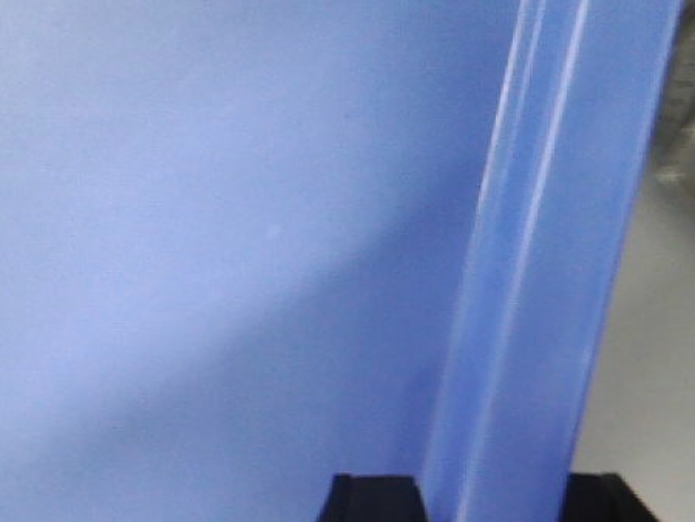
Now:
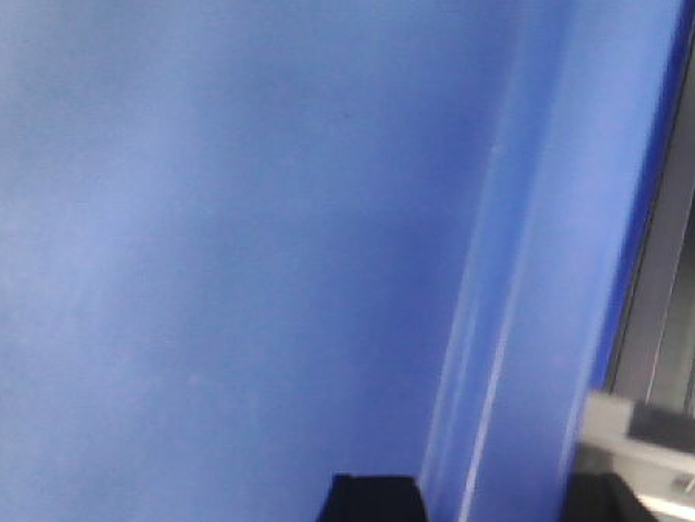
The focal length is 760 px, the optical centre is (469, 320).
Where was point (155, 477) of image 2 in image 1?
[156, 477]
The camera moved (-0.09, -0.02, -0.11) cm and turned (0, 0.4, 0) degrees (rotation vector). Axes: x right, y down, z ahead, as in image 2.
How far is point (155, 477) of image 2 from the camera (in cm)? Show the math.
In image 1: (156, 477)
Lens distortion: small
With the camera's turn undone = (156, 477) rotated by (0, -0.4, 0) degrees = (150, 477)
Shift in x = 150 - 155 = -5 px, too small to triangulate
Estimated depth ≈ 20.1 cm
